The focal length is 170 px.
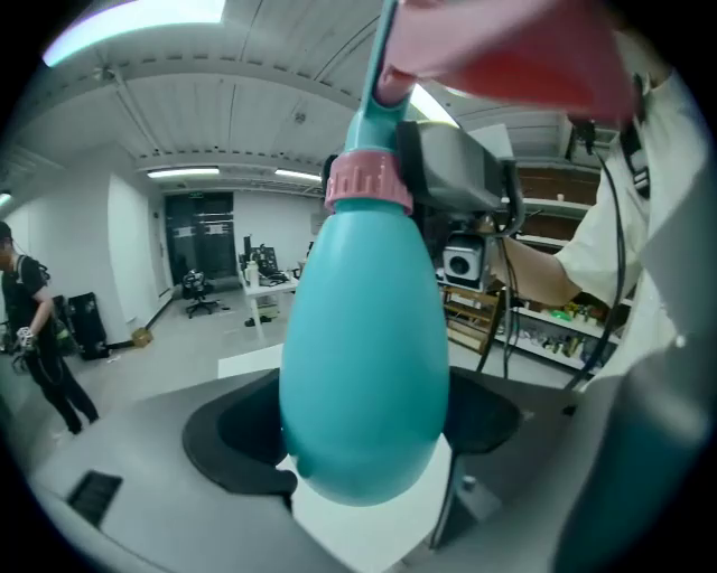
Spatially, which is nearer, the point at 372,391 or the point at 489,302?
the point at 372,391

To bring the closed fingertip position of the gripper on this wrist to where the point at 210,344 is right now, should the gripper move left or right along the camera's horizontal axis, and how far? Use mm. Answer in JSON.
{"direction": "left", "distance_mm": 2058}

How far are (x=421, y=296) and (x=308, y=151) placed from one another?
148.57 inches

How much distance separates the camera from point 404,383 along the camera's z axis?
5.8 cm

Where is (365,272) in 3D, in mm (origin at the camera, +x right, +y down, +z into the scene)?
(3, -5, 63)

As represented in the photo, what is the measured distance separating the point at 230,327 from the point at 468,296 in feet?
12.042

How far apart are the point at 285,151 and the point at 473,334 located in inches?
172.98

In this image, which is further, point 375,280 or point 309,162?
point 309,162

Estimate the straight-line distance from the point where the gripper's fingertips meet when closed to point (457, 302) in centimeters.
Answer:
274.0

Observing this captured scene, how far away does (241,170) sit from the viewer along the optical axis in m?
2.896

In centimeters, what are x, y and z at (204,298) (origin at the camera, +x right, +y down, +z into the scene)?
(-312.7, 24.1, 278.7)

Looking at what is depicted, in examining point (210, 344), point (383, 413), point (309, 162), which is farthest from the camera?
point (309, 162)

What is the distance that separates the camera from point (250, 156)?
2.435 metres

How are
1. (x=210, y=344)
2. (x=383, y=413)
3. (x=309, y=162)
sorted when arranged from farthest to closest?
1. (x=309, y=162)
2. (x=210, y=344)
3. (x=383, y=413)

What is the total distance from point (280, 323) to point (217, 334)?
101.2cm

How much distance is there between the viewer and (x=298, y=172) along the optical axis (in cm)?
284.0

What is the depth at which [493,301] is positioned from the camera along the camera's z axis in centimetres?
185.7

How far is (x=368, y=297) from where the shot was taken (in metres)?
0.061

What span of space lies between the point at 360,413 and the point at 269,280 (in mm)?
1954

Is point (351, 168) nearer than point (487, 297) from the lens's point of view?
Yes

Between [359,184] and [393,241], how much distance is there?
3.1cm

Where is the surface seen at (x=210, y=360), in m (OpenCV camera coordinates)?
(-1.775, 0.904, 1.571)

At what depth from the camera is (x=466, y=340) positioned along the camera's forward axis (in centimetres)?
200.0

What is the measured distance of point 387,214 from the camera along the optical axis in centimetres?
7.0

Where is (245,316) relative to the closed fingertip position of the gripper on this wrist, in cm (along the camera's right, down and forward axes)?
(-203.8, 49.1, 265.4)

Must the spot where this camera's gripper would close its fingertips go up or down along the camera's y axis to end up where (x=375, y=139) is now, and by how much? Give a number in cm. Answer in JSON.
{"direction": "up", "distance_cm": 12.9}

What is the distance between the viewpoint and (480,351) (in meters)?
1.853
